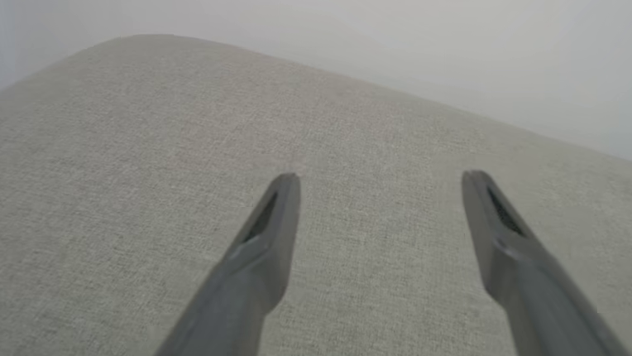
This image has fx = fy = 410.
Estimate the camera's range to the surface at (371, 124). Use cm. 36.3 cm
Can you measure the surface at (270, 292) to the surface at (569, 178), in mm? 348 mm
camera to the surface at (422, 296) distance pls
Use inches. 9.0 in
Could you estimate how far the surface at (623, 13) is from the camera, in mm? 470 mm
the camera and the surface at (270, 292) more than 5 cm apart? yes
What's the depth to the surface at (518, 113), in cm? 59.7 cm
